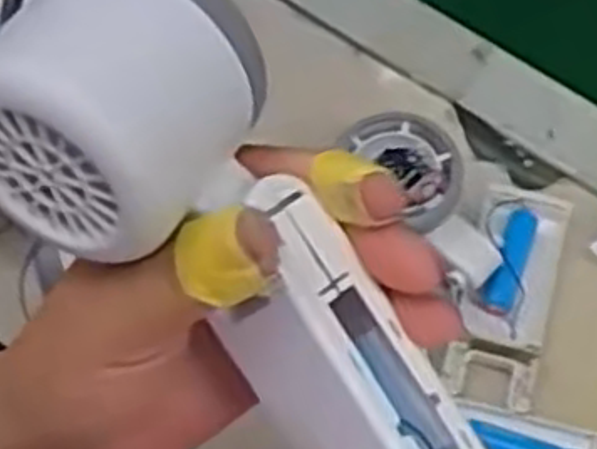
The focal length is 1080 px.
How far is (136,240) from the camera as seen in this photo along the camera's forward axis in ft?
0.83

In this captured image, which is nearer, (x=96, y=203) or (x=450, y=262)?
(x=96, y=203)

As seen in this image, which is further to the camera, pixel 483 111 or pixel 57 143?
pixel 483 111

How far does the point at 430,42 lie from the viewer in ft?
1.81

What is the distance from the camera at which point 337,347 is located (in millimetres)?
251

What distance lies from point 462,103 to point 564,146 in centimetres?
5.4

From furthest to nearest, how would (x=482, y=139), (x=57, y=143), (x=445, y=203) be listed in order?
1. (x=482, y=139)
2. (x=445, y=203)
3. (x=57, y=143)

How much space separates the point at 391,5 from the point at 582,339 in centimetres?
20.3

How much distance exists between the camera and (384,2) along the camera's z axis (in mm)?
563

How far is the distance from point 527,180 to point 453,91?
0.199 ft

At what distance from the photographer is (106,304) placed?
0.26 metres

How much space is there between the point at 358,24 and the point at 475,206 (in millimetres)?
125

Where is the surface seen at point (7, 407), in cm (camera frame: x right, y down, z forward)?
(-7.7, 4.9, 28.9)

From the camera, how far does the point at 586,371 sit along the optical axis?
0.46m

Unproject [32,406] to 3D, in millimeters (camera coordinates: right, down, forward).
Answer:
(-68, 47, 278)

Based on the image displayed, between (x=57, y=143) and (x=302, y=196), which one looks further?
(x=302, y=196)

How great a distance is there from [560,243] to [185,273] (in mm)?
284

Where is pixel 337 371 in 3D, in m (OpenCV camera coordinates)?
(0.009, 0.034, 0.250)

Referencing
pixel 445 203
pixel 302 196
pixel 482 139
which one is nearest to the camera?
pixel 302 196

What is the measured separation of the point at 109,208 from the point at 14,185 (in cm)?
2.7

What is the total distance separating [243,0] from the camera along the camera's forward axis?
54.4cm

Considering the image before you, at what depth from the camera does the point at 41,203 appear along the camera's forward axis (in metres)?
0.26

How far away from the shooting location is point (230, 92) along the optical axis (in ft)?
0.83
